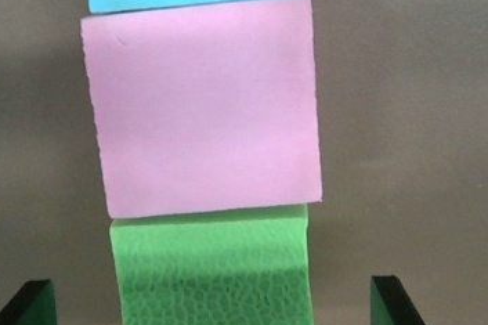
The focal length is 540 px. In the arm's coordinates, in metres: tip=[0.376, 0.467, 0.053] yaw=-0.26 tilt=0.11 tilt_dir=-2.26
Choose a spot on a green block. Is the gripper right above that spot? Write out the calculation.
Green block: at (212, 282)
Where the gripper would land: (215, 285)
Offset right in the image ≈ -0.001 m
Offset up in the image ≈ 0.002 m
Image right, in the arm's axes = (cos(yaw), sin(yaw)) = (cos(-0.26), sin(-0.26)) = (0.966, -0.257)
Image up, in the arm's axes = (-sin(yaw), cos(yaw)) = (0.257, 0.966)
Move = offset right × image right + offset up × image up = -0.001 × (0.966, -0.257) + 0.002 × (0.257, 0.966) = (0.000, 0.002) m
Goal = tip + move = (0.376, 0.467) + (0.000, 0.002) = (0.376, 0.469) m
Length of the move = √(0.000² + 0.002²) = 0.002 m
Lined up (within 0.02 m)? 0.002 < 0.02, so yes
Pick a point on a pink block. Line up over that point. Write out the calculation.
Pink block: at (202, 89)
Where the gripper would land: (215, 285)
Offset right in the image ≈ -0.001 m
Offset up in the image ≈ 0.063 m
Image right, in the arm's axes = (cos(yaw), sin(yaw)) = (cos(-0.26), sin(-0.26)) = (0.966, -0.257)
Image up, in the arm's axes = (-sin(yaw), cos(yaw)) = (0.257, 0.966)
Move = offset right × image right + offset up × image up = -0.001 × (0.966, -0.257) + 0.063 × (0.257, 0.966) = (0.015, 0.061) m
Goal = tip + move = (0.376, 0.467) + (0.015, 0.061) = (0.391, 0.528) m
Length of the move = √(0.015² + 0.061²) = 0.063 m
Lined up to begin with (within 0.02 m)? 0.063 ≥ 0.02, so no
